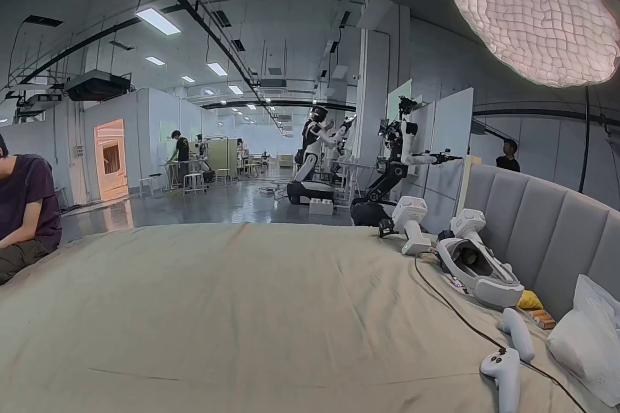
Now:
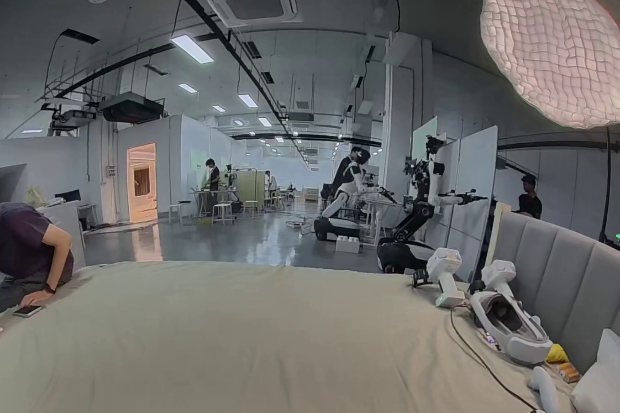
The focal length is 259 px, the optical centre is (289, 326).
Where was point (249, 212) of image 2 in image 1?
[221, 181]
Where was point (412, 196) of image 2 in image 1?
[386, 156]
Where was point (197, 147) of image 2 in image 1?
[166, 119]
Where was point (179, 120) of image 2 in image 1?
[147, 94]
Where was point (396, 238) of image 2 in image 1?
[369, 198]
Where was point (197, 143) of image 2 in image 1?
[166, 115]
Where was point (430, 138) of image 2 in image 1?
[403, 99]
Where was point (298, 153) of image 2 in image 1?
[272, 120]
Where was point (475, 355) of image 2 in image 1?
[440, 297]
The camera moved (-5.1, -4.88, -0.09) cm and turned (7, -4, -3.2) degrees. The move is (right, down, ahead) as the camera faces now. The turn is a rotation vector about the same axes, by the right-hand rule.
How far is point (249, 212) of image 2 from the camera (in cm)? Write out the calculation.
Same point in image 1: (221, 181)
Lens distortion: too large to triangulate
Depth by eye ≈ 609.9 cm
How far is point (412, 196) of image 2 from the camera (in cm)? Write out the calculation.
Same point in image 1: (386, 156)
Lens distortion: too large to triangulate
Depth by eye ≈ 240.8 cm
